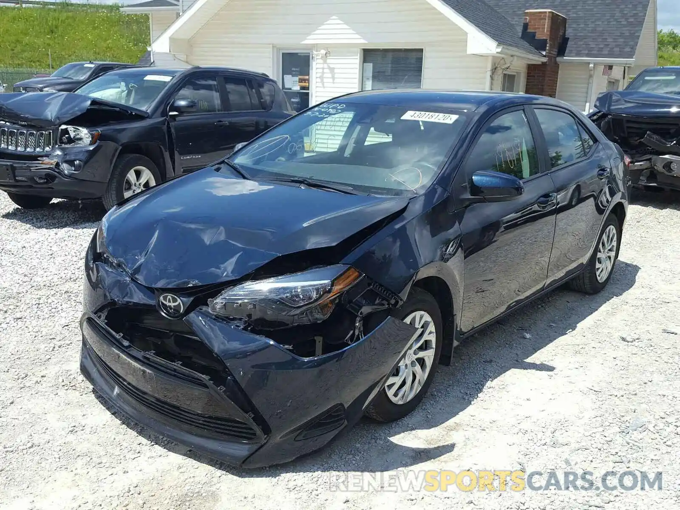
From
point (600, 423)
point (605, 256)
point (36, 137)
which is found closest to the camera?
point (600, 423)

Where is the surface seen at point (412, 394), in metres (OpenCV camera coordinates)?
(0.39, 0.75, 3.38)

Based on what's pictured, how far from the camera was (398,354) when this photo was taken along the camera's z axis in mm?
3002

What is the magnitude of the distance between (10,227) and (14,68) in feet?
114

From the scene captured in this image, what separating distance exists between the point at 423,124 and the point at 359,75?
35.8ft

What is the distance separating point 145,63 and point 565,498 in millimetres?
20705

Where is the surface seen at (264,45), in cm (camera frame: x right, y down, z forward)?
(-186, -515, 1539)

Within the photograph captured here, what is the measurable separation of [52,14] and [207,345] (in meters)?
55.2

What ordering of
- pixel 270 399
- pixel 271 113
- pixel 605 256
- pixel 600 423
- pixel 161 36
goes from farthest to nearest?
pixel 161 36 → pixel 271 113 → pixel 605 256 → pixel 600 423 → pixel 270 399

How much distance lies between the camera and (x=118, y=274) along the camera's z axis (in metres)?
2.96

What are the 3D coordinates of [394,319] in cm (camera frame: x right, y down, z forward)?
(26, 31, 296)

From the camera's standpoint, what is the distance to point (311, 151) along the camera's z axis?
4.17 meters

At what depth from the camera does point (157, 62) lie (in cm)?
1978

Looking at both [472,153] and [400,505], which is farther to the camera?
[472,153]

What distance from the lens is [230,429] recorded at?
2.71m

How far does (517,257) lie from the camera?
4113mm

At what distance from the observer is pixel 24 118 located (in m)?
6.68

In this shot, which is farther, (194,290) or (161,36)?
(161,36)

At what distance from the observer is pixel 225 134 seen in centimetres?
819

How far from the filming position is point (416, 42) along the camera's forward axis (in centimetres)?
1356

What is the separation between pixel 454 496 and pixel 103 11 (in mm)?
56810

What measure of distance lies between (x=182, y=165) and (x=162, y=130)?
1.65 ft

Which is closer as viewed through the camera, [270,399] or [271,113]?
[270,399]
